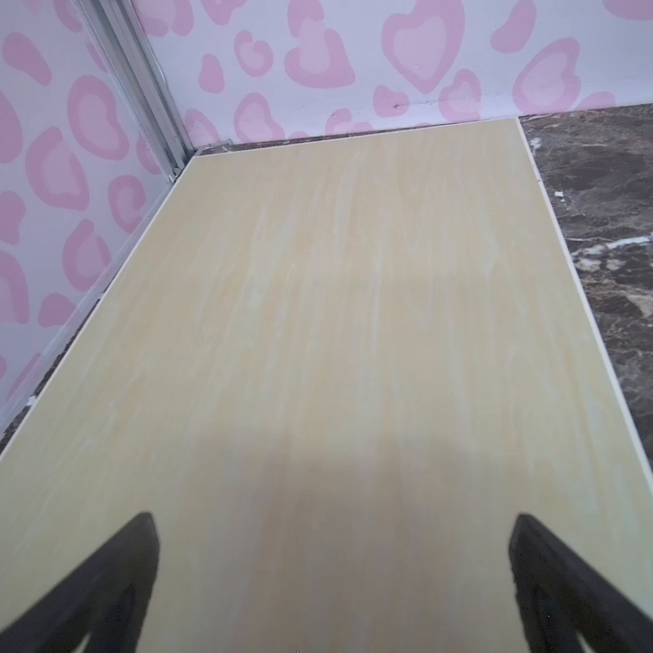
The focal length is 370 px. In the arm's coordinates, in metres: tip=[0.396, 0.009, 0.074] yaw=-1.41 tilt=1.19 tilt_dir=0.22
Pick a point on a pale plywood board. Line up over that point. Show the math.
Pale plywood board: at (334, 382)
Where the gripper would land: (355, 573)
Offset right in the picture ≈ -0.008 m
Offset up in the picture ≈ 0.078 m
Picture right, in the arm's axes = (cos(yaw), sin(yaw)) = (cos(-1.41), sin(-1.41)) = (0.160, -0.987)
Picture up, in the arm's axes = (-sin(yaw), cos(yaw)) = (0.987, 0.160)
Move = offset right * picture right + offset up * picture up = -0.008 * (0.160, -0.987) + 0.078 * (0.987, 0.160) = (0.076, 0.020) m
New position = tip + move = (0.396, 0.009) + (0.076, 0.020) = (0.472, 0.029) m
Length of the move = sqrt(0.076^2 + 0.020^2) = 0.079 m
Lined up before the move (within 0.02 m)? 0.079 >= 0.02, so no
